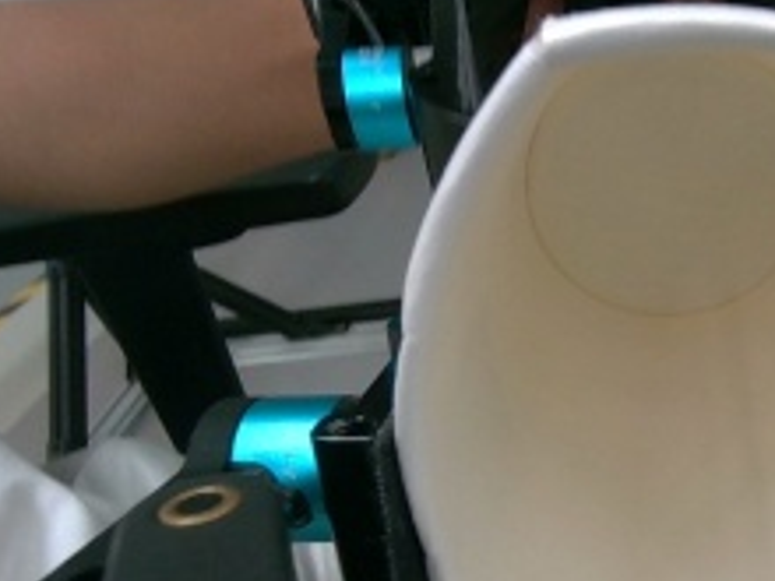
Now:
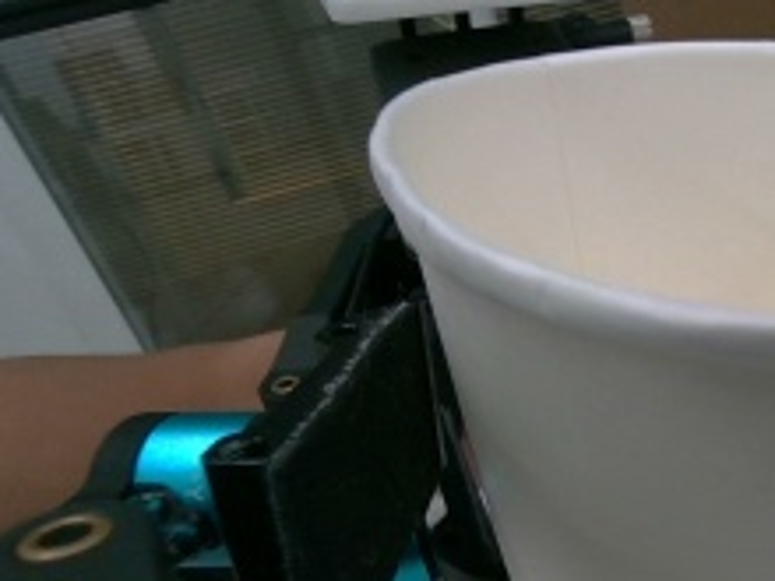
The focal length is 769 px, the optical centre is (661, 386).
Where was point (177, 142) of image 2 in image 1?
out of view
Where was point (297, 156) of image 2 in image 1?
out of view
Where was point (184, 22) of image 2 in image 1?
out of view
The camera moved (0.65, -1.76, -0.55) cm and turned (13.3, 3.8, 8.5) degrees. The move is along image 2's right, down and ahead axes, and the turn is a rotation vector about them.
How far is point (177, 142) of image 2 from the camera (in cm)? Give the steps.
In image 1: out of view, so can't triangulate
Estimated depth ≈ 156.8 cm
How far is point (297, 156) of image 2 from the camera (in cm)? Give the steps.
In image 1: out of view, so can't triangulate
Estimated depth ≈ 160.9 cm
